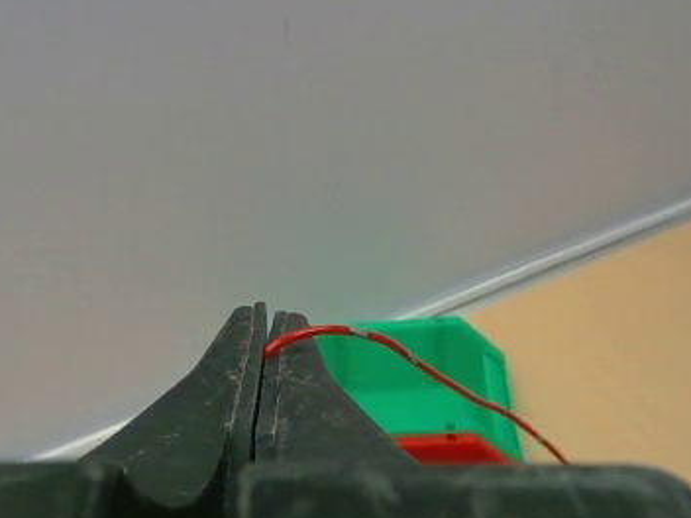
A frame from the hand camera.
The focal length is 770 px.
[request] Tell me the distance from the camera to the surface at [370, 246]. Tell me briefly.
[reply] 0.716 metres.
[request] Tell me the distance from the camera to the surface at [511, 197]. Tell me briefly.
[reply] 0.758 metres.
[request] Tell me the distance from the camera to the surface at [383, 367]. Tell me briefly.
[reply] 0.686 metres.
[request] Tell me the distance from the camera to the surface at [193, 299]. Tell me briefly.
[reply] 0.664 metres.
[request] Tell me the distance from the camera to the surface at [171, 267]. Tell me briefly.
[reply] 0.634 metres.
